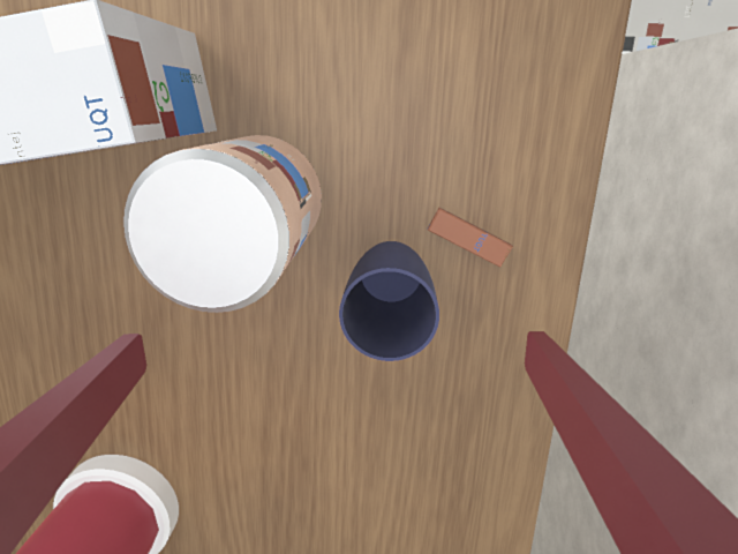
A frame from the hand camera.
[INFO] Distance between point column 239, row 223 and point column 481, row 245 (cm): 16.2
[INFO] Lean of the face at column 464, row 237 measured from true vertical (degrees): 90
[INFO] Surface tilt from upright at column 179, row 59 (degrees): 0
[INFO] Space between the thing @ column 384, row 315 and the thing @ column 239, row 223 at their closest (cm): 3.2
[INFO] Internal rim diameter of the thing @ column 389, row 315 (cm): 4.8
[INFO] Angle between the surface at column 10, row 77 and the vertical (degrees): 90
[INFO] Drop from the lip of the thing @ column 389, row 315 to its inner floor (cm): 7.1
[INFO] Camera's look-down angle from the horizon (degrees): 72
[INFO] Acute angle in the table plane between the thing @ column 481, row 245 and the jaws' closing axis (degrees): 27
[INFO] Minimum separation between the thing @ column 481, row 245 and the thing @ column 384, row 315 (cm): 1.5
